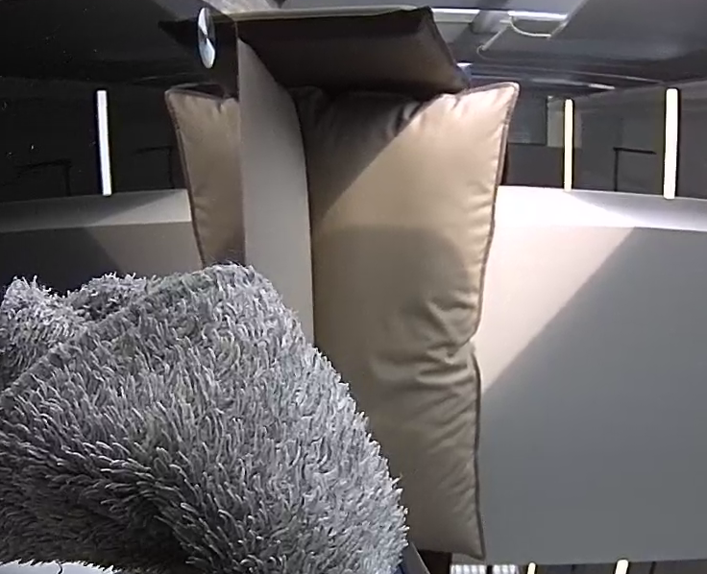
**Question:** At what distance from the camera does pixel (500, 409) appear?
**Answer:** 1870 millimetres

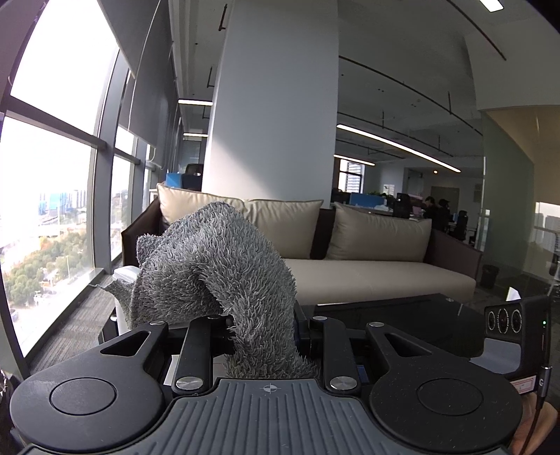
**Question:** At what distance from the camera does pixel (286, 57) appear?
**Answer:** 1781 millimetres

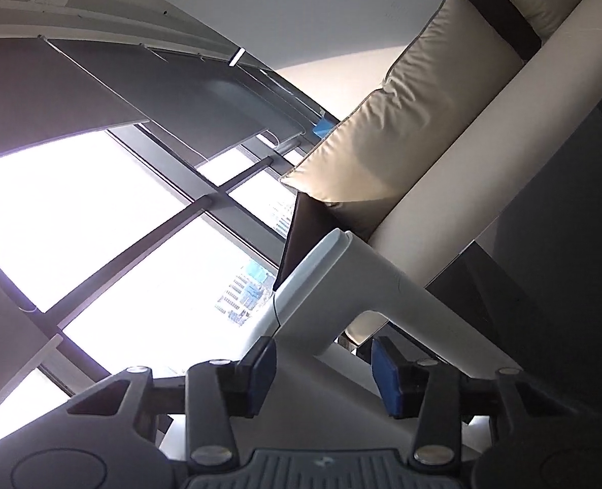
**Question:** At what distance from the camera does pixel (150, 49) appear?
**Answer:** 4297 millimetres

